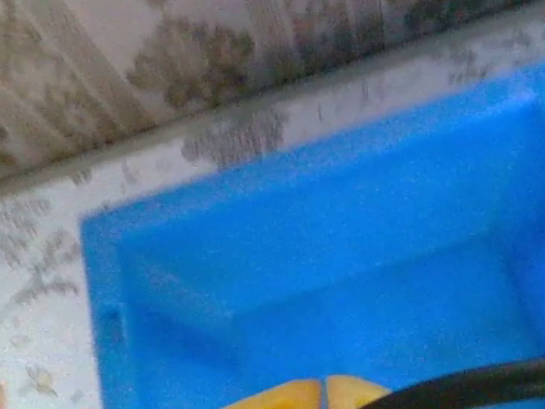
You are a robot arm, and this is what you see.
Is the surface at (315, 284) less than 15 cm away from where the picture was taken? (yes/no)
no
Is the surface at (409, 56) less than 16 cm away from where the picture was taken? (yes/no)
no
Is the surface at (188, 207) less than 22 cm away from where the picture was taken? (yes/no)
yes
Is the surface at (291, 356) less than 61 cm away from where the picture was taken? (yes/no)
yes
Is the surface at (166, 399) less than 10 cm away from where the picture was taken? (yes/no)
no
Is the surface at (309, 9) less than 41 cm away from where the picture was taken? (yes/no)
yes
